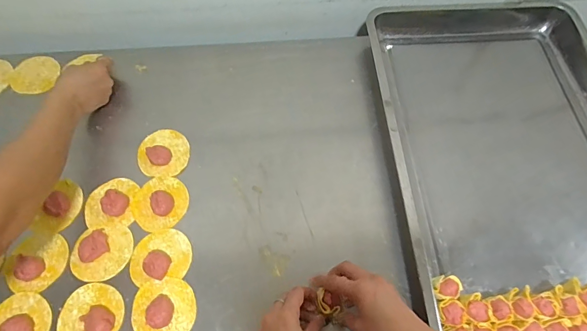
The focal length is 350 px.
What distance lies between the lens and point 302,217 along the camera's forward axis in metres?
0.52

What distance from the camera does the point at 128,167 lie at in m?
0.56

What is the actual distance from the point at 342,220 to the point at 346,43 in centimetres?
35.4

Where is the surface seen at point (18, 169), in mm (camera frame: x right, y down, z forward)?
(-311, 4, 401)

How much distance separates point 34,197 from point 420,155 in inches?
21.09

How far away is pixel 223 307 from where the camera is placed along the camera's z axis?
1.541 feet

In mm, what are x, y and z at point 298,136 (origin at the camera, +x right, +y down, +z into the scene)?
(8, -48, 588)

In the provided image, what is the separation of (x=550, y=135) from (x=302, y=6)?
1.623ft

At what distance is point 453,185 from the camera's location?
1.816 feet

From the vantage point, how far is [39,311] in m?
0.47

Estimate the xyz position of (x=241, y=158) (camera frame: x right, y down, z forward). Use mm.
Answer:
(-84, -11, 570)

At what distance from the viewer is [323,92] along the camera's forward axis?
0.62 m

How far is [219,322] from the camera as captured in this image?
0.46 meters

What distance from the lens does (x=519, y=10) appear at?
0.72m

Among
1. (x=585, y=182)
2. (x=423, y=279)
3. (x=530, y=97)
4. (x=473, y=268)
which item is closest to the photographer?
(x=423, y=279)

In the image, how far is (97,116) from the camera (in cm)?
61.2

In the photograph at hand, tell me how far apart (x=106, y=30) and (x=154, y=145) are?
0.30 m

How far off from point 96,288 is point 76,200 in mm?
142

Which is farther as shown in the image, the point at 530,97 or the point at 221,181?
the point at 530,97

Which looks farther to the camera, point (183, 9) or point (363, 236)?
point (183, 9)

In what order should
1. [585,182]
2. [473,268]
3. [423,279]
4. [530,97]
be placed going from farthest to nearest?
[530,97] > [585,182] > [473,268] > [423,279]

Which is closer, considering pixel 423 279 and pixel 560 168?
pixel 423 279

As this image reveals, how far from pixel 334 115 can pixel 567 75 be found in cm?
43.1
